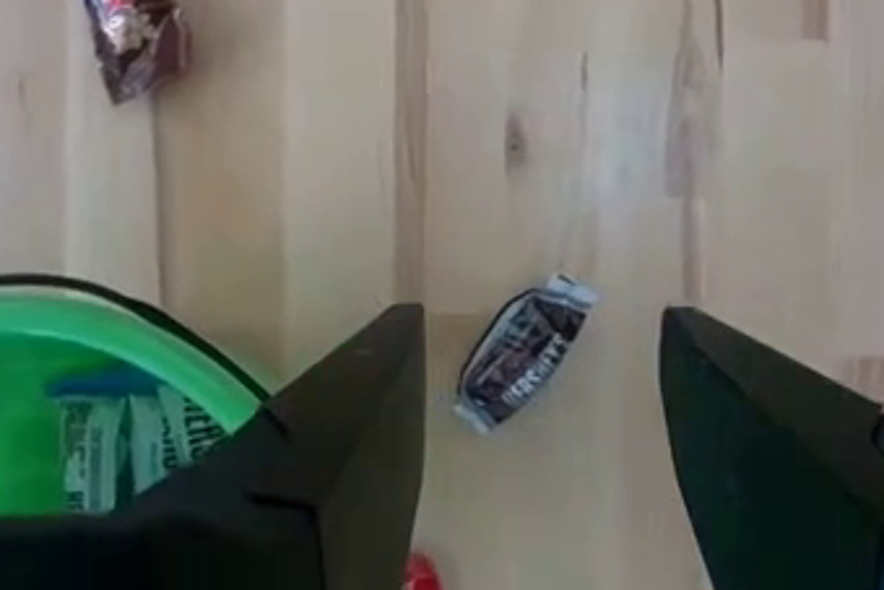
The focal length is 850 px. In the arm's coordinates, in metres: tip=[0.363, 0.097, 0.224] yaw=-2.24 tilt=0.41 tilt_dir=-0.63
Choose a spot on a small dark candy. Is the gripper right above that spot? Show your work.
Small dark candy: at (523, 349)
Going straight down, the gripper lands at: (506, 275)
Gap right in the image ≈ 0.006 m
Gap up in the image ≈ -0.027 m
Image right, in the arm's axes = (cos(yaw), sin(yaw)) = (cos(-2.24), sin(-2.24)) = (-0.620, -0.784)
Image up, in the arm's axes = (-sin(yaw), cos(yaw)) = (0.784, -0.620)
Move = gap right · image right + gap up · image up = 0.006 · (-0.620, -0.784) + (-0.027) · (0.784, -0.620) = (-0.025, 0.012) m
Target = tip + move = (0.363, 0.097) + (-0.025, 0.012) = (0.338, 0.109) m
Length of the move = √((-0.025)² + 0.012²) = 0.028 m
Lined up (within 0.02 m)? 0.028 ≥ 0.02, so no
